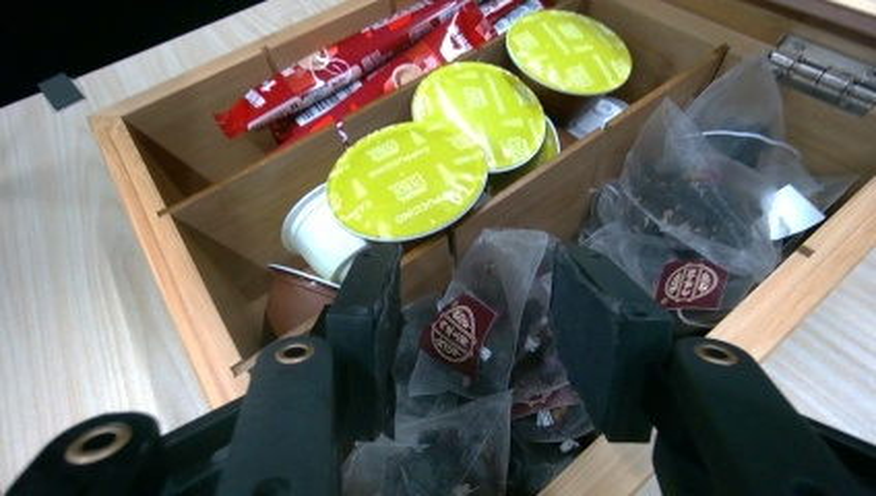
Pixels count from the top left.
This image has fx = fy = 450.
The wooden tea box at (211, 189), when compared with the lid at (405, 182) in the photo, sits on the left.
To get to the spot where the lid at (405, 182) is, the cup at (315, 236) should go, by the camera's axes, 0.037 metres right, 0.016 metres up and 0.030 metres back.
